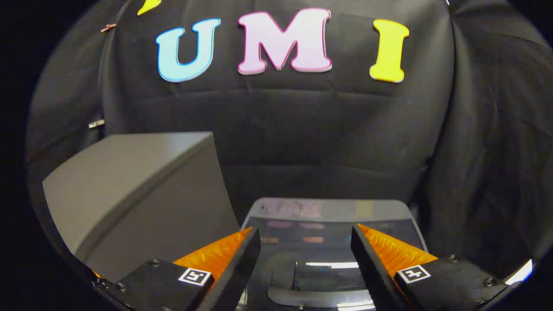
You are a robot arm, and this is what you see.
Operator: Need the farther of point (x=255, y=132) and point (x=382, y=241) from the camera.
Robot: point (x=255, y=132)
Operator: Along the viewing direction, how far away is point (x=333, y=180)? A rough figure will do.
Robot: 0.80 m
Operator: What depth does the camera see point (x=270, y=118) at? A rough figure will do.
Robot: 0.73 m
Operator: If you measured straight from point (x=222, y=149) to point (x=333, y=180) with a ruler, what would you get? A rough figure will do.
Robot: 0.50 m
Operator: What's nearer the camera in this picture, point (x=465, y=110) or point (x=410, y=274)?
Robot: point (x=410, y=274)
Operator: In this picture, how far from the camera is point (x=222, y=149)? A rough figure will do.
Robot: 0.81 m
